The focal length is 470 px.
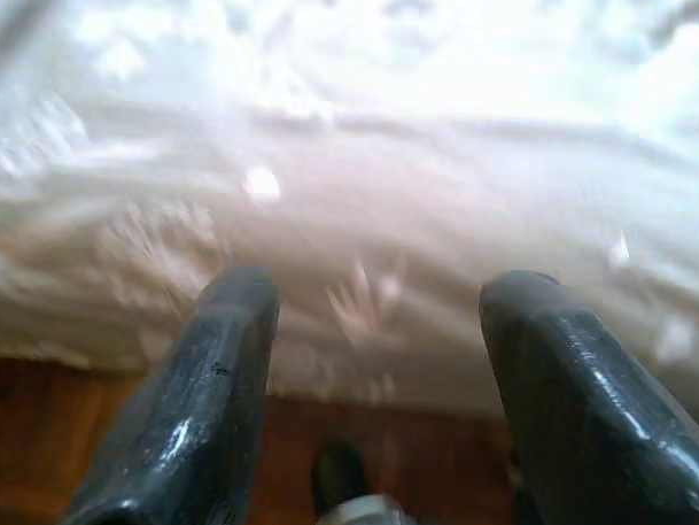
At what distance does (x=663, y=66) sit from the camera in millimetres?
342

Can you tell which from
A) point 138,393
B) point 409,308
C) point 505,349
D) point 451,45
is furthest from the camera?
point 451,45

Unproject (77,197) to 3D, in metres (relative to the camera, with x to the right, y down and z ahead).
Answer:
(-0.179, -0.043, 0.299)

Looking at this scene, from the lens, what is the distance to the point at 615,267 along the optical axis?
0.940 ft

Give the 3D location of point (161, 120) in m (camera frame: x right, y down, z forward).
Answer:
(-0.130, -0.098, 0.315)

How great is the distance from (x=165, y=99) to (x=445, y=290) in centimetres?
23.3

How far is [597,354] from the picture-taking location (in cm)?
6.5

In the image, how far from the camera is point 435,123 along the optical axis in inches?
12.51

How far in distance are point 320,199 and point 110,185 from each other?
0.139 m

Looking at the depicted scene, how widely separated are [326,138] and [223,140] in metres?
0.070

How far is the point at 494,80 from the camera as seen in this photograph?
0.332 metres

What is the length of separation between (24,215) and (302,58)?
0.715ft

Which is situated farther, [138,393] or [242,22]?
[242,22]

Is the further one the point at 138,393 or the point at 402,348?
the point at 402,348

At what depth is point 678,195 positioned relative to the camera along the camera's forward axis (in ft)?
0.992

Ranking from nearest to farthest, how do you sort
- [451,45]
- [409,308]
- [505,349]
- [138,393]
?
[138,393]
[505,349]
[409,308]
[451,45]

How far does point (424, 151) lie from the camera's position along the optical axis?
12.21 inches

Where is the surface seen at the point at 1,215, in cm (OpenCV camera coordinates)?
(-22.9, -3.1, 29.8)

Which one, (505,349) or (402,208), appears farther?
(402,208)

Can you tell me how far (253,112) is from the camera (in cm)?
31.9

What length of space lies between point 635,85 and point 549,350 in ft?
1.145

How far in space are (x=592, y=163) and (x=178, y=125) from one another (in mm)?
283

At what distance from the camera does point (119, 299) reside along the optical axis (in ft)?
1.002
